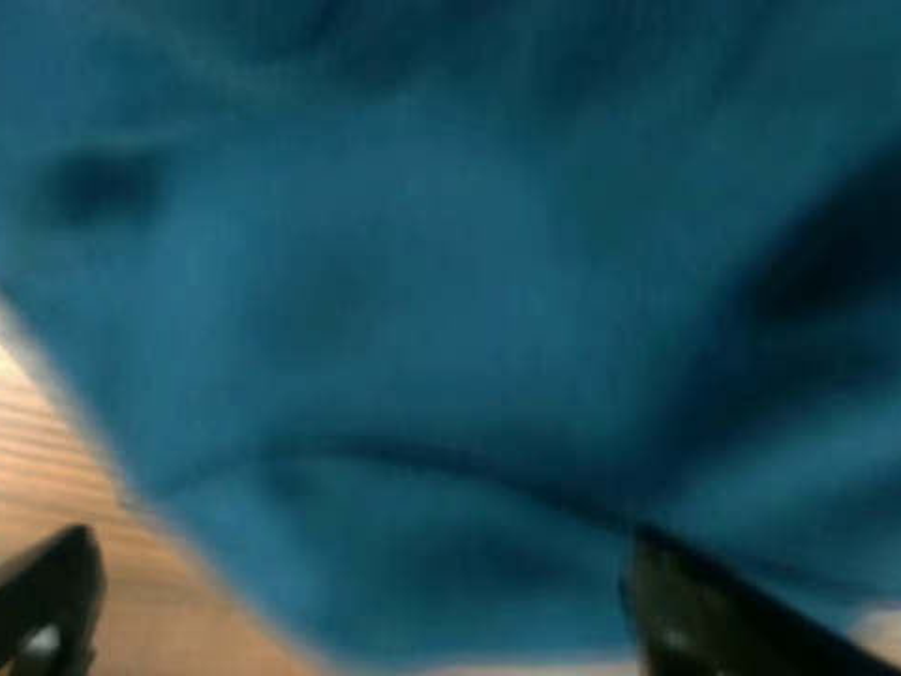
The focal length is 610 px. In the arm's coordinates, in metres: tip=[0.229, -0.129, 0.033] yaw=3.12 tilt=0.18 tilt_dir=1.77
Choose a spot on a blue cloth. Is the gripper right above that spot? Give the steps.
Blue cloth: pixel (475, 278)
Spot straight below the gripper: (355, 365)
Offset right in the picture: about 0.024 m
Offset up in the picture: about 0.023 m
Picture right, in the arm's axes = (cos(yaw), sin(yaw)) = (cos(3.12), sin(3.12)) = (-1.000, 0.022)
Picture up, in the arm's axes = (-sin(yaw), cos(yaw)) = (-0.022, -1.000)
Move = offset right * picture right + offset up * picture up = 0.024 * (-1.000, 0.022) + 0.023 * (-0.022, -1.000) = (-0.025, -0.022) m
Goal = tip + move = (0.229, -0.129) + (-0.025, -0.022) = (0.204, -0.151) m
Distance to move = sqrt((-0.025)^2 + (-0.022)^2) = 0.033 m
Lined up (within 0.02 m)? 0.033 >= 0.02, so no
